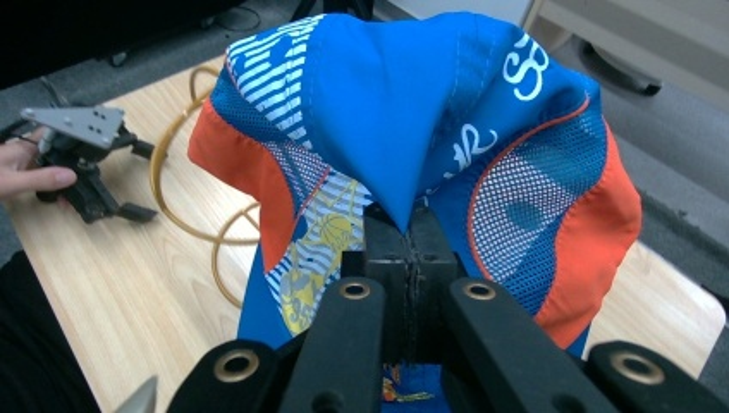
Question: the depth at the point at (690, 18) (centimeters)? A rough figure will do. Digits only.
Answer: 107

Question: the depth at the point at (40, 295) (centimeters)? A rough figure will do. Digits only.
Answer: 46

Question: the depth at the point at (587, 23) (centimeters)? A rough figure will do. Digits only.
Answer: 126

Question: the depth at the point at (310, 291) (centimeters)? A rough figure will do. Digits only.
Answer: 12

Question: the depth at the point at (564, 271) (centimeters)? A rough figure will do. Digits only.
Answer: 11

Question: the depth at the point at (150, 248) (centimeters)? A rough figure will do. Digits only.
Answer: 45

